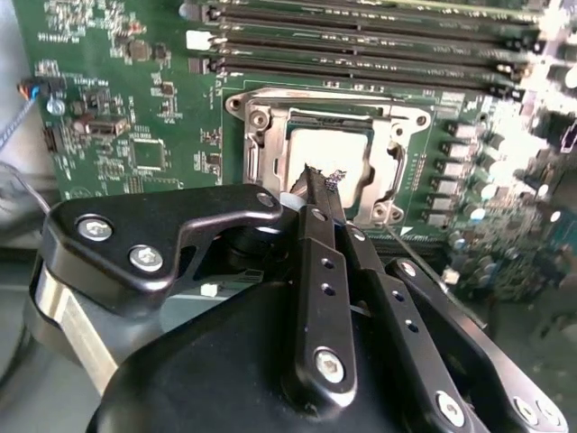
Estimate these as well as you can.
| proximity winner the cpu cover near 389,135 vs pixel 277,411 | Pixel 277,411. |
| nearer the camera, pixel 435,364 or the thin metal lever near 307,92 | Pixel 435,364. |
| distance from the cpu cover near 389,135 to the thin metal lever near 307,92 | 0.046 m. |
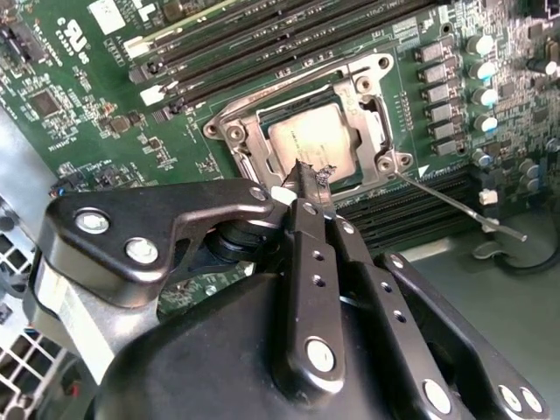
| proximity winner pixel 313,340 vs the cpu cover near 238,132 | Pixel 313,340. |
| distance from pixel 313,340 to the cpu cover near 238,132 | 0.136 m. |
